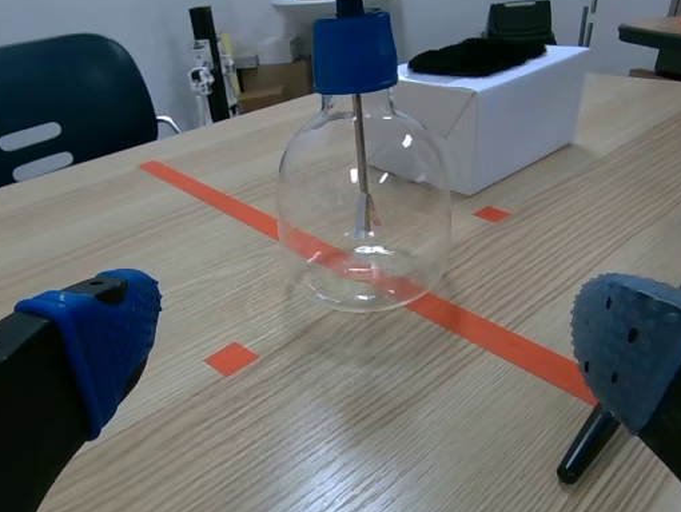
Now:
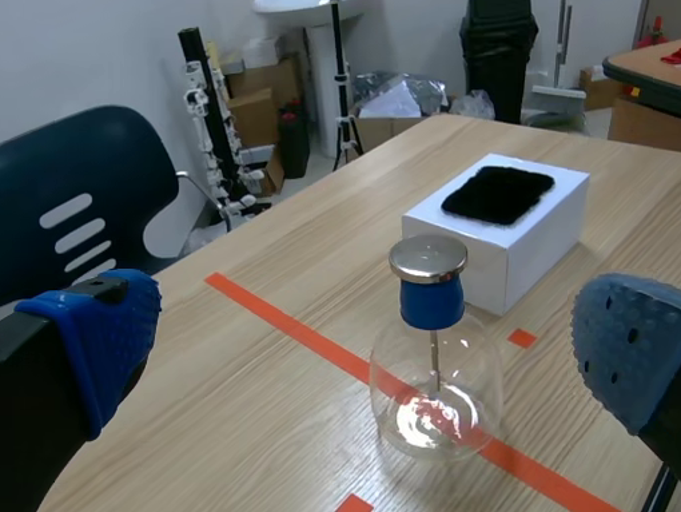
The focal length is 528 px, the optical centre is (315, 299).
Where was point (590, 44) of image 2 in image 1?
[609, 67]
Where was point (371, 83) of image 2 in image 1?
hidden
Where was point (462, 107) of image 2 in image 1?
hidden
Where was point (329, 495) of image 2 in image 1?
[204, 342]
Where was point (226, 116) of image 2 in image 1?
[232, 104]
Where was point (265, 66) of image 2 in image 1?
[278, 63]
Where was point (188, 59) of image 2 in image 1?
[197, 37]
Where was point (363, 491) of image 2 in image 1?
[251, 340]
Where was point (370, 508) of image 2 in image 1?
[254, 358]
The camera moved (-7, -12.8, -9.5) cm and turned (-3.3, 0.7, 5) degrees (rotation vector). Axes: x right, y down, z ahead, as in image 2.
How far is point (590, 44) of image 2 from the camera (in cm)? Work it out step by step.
In image 1: (609, 67)
Lens distortion: small
Without the rotation = (609, 67) rotated by (3.3, -0.7, -5) degrees = (586, 6)
Shift in y = 6 - 44 = -38 px
Pixels from centre = 6 - 299 = -293 px
Depth = (focal length · move down - pixels from centre · move ahead) / shift = (528 · (-12.8) - (-293) · (-9.5)) / (-38) = (-6758.4 - 2783.5) / (-38) = -9541.9 / (-38) = 251.1 cm
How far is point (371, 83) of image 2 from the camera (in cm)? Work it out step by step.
In image 1: hidden, so can't triangulate
Depth by eye ≈ 249.7 cm
